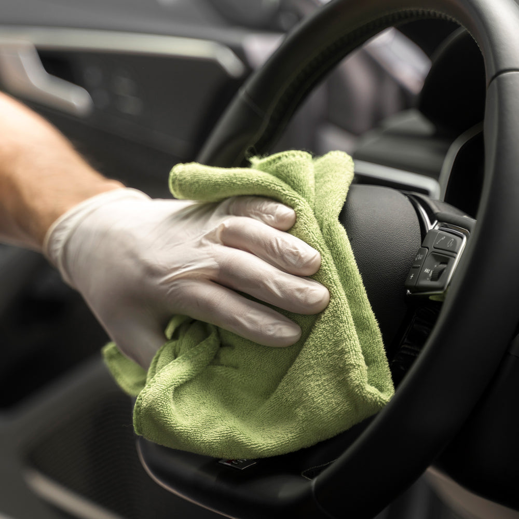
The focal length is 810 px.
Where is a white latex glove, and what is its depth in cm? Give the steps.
Position in the image: (185, 265)
Edges: (44, 249), (326, 290)
Size in pixels = sqrt((326 - 44)^2 + (290 - 249)^2) = 285 px
Real size ≈ 19.8 cm
Distance from the camera = focal length * real size / size in pixels = 810 * 19.8 / 285 = 56.3 cm
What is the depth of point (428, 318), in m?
0.476
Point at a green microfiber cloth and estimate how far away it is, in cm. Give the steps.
Position in the image: (247, 373)
Edges: (224, 456), (334, 153)
Size in pixels = sqrt((334 - 224)^2 + (456 - 153)^2) = 322 px
Real size ≈ 19.4 cm
Distance from the camera = focal length * real size / size in pixels = 810 * 19.4 / 322 = 48.8 cm
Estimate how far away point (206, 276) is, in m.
0.546
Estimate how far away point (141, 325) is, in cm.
58.0
